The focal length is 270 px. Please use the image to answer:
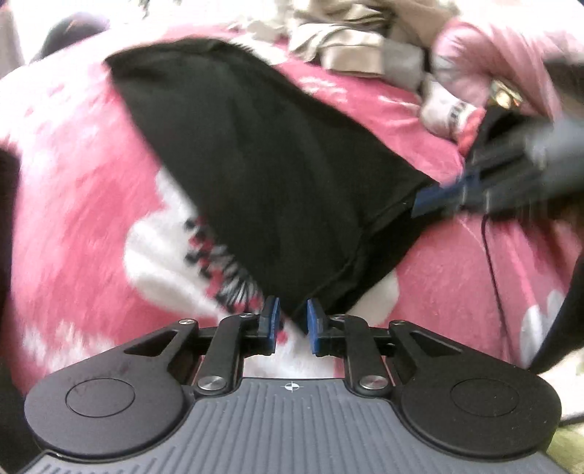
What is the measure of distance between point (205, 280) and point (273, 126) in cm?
18.3

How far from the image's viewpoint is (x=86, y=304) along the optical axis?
158 millimetres

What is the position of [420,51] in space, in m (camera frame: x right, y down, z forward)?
(0.288, -0.428, 0.467)

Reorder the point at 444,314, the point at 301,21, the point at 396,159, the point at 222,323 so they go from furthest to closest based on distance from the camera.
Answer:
the point at 301,21, the point at 396,159, the point at 444,314, the point at 222,323

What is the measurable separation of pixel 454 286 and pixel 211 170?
0.842 ft

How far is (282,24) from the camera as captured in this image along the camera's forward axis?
0.506 m

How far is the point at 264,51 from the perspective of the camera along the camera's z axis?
44.3 centimetres

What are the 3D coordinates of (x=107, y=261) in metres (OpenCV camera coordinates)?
(-0.147, 0.018, 0.180)

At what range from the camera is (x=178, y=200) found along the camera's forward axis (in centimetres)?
22.5

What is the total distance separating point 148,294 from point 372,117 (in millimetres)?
352

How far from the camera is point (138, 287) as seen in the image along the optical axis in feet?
0.579

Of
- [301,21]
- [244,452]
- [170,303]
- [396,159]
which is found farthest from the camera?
[301,21]

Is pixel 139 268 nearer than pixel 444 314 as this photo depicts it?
Yes

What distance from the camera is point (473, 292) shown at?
0.231m

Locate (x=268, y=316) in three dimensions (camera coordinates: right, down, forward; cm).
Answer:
(-1.1, 3.3, 11.2)

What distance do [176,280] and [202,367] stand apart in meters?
0.138

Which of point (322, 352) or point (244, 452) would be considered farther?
point (322, 352)

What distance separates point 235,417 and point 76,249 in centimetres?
22.0

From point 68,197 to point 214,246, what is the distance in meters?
0.168

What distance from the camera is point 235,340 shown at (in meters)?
0.085

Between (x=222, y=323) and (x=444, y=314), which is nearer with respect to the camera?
(x=222, y=323)

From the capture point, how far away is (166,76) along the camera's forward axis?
32.5 centimetres

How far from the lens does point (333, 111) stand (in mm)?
316
